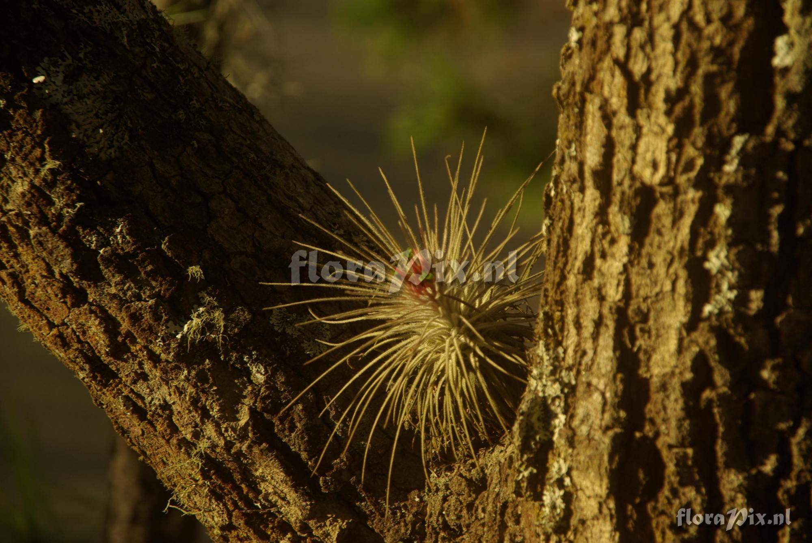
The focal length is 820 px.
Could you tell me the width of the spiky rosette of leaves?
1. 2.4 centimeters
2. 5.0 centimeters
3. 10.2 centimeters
3
